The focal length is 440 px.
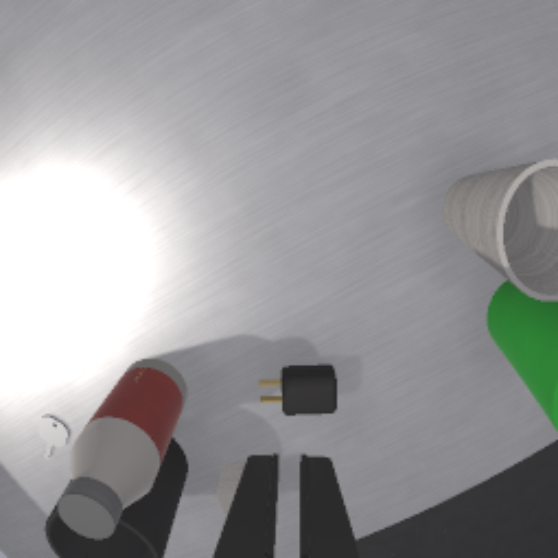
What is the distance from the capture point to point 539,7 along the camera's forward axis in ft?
0.739

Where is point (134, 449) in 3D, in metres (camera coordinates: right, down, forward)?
(-0.074, 0.085, 0.201)

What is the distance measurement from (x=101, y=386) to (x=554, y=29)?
0.418m

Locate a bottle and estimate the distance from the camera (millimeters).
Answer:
(123, 447), 198 millimeters

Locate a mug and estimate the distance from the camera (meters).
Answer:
(125, 550), 0.258 meters

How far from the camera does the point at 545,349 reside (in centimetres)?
18.8

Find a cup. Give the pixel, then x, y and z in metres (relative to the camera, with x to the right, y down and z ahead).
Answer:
(537, 224), at (0.150, -0.036, 0.223)

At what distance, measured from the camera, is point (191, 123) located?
0.254 meters

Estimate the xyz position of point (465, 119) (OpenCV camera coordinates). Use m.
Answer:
(0.117, -0.104, 0.249)

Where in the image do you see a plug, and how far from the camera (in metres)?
[305, 390], 0.264 metres

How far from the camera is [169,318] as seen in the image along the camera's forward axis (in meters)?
0.284

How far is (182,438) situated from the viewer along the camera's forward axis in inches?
12.07

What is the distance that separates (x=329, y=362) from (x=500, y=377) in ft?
0.434

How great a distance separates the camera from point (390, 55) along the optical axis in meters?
0.241

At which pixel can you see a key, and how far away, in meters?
(53, 432), 0.306 meters

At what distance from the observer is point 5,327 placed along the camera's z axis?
11.33 inches

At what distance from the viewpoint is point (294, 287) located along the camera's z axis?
27.7cm
